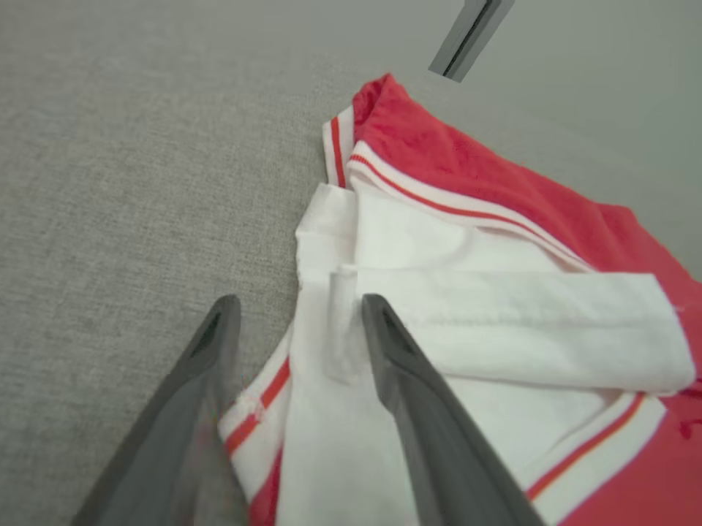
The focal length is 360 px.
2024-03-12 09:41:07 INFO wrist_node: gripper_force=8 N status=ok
> Let me check the distance from the spot at (354, 435) to the point at (485, 329). (Unit: centimetres)
5 cm
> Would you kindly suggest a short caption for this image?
Gripper reaching for folded clothing
> At what distance from the camera does the point at (485, 329) appear (centimetres)?
12 cm
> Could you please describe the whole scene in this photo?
A red and white garment with striped trim lies loosely folded on a grey, fabric-like surface. Two dark gripper fingers reach in from the bottom of the view, with one over the white fabric. A plain pale grey area and a small piece of grey metallic-looking material are at the top.
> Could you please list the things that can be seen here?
There is a red and white piece of clothing, a grey textured surface, two dark gripper fingers and a grey strip-like piece near the top.
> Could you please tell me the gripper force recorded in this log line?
The recorded gripper force is 8 N.
> Checking: how far is the spot at (439, 34) from my camera right now (centimetres)?
61 cm
> Please report the distance between the lens and the spot at (65, 231). (Unit: centimetres)
10 cm
